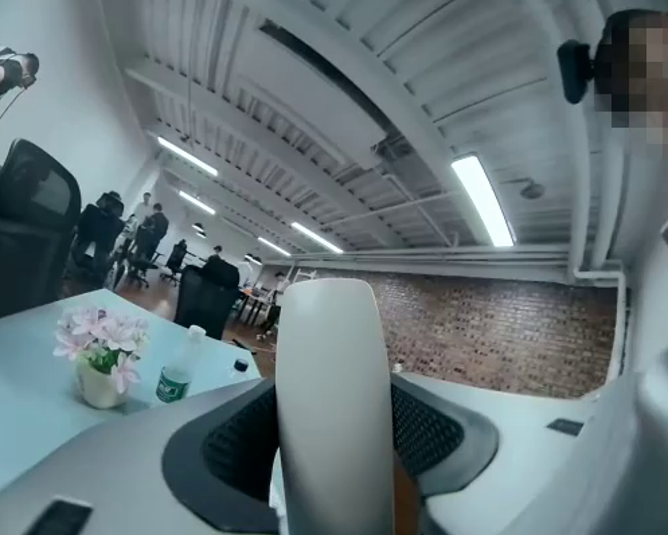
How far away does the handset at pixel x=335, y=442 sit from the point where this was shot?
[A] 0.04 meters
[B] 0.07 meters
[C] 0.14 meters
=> [B] 0.07 meters
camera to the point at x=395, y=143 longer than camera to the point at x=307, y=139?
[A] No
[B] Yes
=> [A] No
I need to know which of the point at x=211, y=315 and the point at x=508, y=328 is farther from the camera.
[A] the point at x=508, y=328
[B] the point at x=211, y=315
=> [A] the point at x=508, y=328
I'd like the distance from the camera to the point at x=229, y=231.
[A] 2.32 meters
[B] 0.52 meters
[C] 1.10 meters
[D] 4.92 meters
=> [D] 4.92 meters
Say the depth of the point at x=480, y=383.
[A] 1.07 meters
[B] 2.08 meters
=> [B] 2.08 meters
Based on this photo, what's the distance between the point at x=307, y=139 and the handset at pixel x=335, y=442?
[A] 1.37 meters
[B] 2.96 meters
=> [B] 2.96 meters
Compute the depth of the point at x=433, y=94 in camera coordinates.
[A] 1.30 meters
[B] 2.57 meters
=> [A] 1.30 meters
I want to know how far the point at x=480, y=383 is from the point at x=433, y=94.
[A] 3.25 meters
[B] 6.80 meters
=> [A] 3.25 meters
